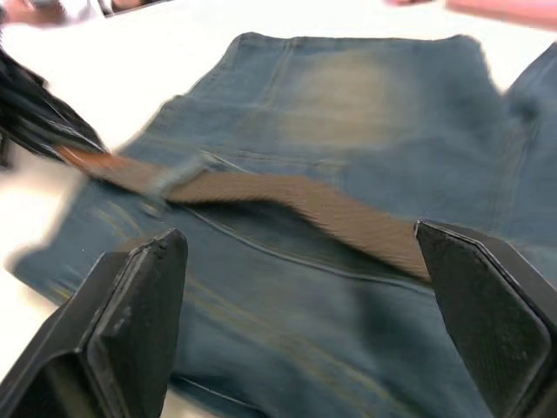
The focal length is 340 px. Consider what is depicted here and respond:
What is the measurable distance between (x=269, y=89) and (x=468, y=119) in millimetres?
162

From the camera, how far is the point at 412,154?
20.8 cm

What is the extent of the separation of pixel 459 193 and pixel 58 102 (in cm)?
24.3

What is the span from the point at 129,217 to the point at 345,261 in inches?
4.99

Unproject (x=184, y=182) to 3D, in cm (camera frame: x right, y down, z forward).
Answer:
(-5.4, -1.2, 20.2)

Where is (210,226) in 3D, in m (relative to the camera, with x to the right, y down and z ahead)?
(-0.034, 0.012, 0.179)

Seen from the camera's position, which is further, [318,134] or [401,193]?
[318,134]

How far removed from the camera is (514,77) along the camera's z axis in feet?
0.865

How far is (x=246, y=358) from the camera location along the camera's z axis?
0.126m

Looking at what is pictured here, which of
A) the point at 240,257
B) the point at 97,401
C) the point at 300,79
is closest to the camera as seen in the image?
the point at 97,401

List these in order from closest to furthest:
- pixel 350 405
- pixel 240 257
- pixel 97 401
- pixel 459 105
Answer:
pixel 97 401 < pixel 350 405 < pixel 240 257 < pixel 459 105

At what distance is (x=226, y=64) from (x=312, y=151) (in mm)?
185

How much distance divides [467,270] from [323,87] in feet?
0.813

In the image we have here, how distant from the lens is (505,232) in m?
0.157

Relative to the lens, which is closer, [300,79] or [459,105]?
[459,105]

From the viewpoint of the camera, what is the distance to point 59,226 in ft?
0.674

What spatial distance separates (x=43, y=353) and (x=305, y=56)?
34.2 centimetres

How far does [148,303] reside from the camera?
69mm

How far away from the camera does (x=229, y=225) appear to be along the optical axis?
6.90 inches

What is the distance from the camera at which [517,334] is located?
0.061 metres

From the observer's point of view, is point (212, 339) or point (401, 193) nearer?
point (212, 339)

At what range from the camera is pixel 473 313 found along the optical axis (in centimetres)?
7.3

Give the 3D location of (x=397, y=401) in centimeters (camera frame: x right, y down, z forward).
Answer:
(3.8, 6.3, 10.6)
